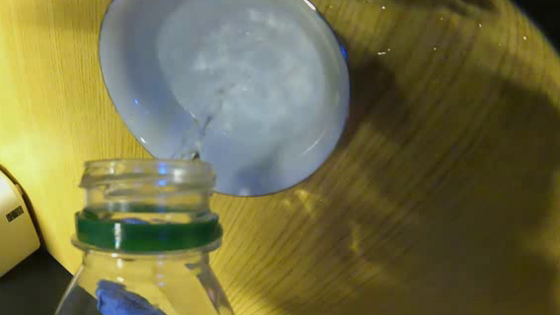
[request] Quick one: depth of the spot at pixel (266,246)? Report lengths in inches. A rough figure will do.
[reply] 8
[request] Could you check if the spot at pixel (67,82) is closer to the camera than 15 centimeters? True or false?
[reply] false
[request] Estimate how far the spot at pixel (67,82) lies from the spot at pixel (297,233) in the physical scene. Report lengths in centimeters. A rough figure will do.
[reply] 21
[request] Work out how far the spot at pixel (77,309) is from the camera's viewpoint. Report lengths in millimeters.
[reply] 59
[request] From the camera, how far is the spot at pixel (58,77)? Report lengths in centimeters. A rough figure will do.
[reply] 20
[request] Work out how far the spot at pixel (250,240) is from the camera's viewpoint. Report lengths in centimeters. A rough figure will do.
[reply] 21
